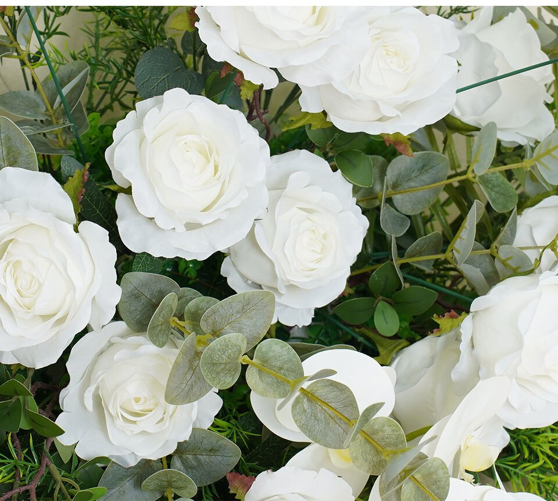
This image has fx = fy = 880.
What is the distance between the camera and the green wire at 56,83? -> 52.9 centimeters
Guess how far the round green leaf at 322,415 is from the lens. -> 46.8 centimeters
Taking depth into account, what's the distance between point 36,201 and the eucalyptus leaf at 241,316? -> 12.5 centimeters
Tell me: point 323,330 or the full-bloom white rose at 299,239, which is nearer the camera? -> The full-bloom white rose at 299,239
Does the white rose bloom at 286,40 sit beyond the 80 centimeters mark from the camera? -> Nope
